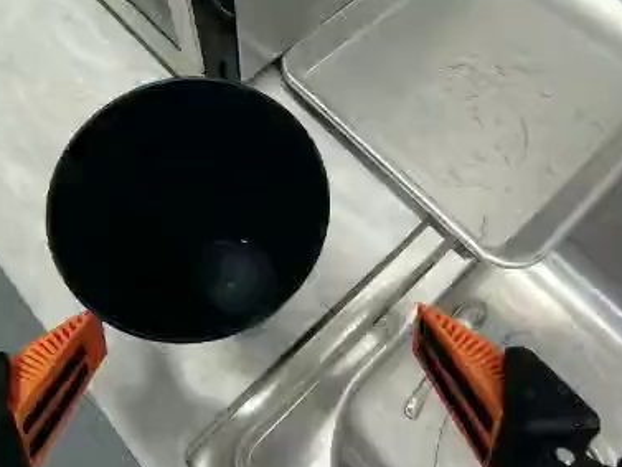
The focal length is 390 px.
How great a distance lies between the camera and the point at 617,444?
0.484m

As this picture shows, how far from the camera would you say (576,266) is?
1.641 feet

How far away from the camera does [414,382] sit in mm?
481

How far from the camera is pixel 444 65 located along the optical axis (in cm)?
35.1

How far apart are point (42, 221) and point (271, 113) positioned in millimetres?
244

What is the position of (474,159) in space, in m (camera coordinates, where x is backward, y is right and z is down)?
(-0.323, 0.124, -0.057)

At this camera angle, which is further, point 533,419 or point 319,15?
point 319,15

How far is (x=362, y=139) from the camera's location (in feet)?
0.985

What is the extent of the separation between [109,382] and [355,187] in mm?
227

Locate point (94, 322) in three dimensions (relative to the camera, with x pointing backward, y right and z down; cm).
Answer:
(-16.3, -9.5, 4.0)

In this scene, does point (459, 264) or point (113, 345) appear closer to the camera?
point (113, 345)

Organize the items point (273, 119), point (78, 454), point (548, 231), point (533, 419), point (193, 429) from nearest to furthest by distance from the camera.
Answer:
1. point (533, 419)
2. point (273, 119)
3. point (193, 429)
4. point (548, 231)
5. point (78, 454)

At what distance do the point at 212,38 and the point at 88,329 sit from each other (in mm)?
176

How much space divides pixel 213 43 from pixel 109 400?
9.55 inches

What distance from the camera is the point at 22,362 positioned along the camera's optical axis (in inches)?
4.93

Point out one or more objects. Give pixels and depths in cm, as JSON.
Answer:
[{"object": "tray", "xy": [495, 86], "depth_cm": 34.9}]

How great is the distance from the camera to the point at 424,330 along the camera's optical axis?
0.593ft

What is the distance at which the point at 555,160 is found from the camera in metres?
0.330
